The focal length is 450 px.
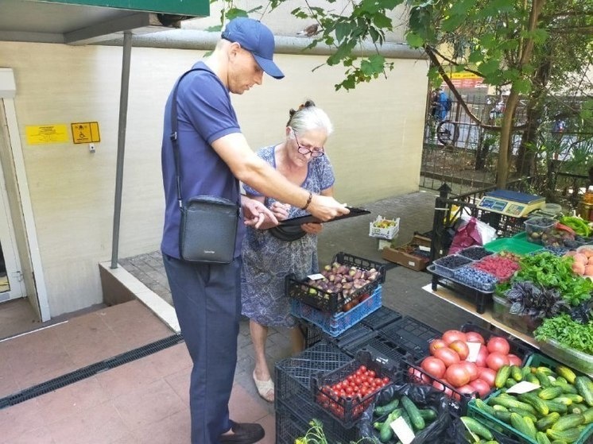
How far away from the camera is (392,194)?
8156mm

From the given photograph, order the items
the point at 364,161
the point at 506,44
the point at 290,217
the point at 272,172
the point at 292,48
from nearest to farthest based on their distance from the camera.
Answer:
the point at 272,172, the point at 290,217, the point at 506,44, the point at 292,48, the point at 364,161

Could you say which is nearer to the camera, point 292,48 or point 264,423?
point 264,423

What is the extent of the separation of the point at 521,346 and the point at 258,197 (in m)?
1.67

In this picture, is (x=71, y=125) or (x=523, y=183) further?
(x=523, y=183)

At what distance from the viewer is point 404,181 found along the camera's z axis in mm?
8289

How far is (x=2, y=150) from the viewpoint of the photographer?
4398 millimetres

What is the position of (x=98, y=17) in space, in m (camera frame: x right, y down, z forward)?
(-1.48, -1.53, 3.38)

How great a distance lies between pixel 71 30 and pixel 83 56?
366mm

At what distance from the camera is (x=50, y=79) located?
430 cm

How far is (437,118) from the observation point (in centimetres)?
1252

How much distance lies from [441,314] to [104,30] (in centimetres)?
377

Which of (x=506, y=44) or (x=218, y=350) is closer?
(x=218, y=350)

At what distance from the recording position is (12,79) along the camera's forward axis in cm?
403

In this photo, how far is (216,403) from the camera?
7.30ft

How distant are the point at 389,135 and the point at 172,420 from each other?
6114 mm

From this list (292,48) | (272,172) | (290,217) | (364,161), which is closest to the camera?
(272,172)

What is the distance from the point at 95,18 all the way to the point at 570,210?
5224mm

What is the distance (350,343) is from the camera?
258 cm

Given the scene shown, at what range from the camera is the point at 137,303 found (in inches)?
166

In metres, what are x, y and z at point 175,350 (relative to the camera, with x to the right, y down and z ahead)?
(-0.93, 0.98, 3.47)

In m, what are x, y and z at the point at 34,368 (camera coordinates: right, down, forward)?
(-1.93, 1.08, 3.35)

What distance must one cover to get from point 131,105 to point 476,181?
23.1ft
